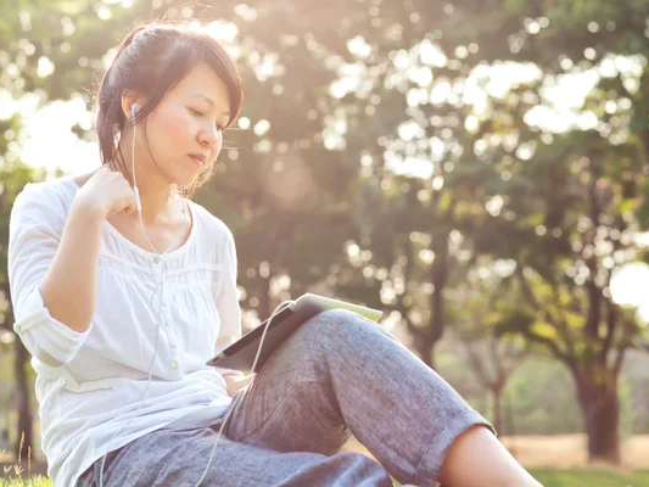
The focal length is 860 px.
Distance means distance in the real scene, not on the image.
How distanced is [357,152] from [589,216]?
6.96 meters

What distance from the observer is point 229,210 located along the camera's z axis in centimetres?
1700

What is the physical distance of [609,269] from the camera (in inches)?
829

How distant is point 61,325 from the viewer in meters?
2.29

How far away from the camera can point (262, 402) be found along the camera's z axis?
250cm

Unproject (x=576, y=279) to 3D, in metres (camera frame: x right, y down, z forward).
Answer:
(6.05, 0.86, 20.75)

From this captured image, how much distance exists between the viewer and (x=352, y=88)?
17.9 m

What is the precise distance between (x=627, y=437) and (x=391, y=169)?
26.1 metres

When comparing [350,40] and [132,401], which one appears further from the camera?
[350,40]

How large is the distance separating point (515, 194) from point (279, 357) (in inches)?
549

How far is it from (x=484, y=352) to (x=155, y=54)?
126 ft

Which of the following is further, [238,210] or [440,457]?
[238,210]

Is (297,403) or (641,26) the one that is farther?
(641,26)

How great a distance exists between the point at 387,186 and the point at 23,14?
802 cm

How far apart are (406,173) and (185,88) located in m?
14.6

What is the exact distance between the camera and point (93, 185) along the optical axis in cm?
254

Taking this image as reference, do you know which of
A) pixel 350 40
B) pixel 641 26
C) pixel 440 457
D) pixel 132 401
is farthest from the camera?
pixel 350 40

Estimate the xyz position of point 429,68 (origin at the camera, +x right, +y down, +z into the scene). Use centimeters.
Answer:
(213, -355, 1751)

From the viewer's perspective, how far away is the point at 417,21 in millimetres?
17489

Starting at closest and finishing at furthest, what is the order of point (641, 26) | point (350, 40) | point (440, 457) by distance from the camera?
point (440, 457)
point (641, 26)
point (350, 40)

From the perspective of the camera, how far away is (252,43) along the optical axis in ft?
55.6

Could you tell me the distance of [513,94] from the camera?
1952cm

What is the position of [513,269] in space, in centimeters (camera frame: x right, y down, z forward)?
(439, 61, 2007)
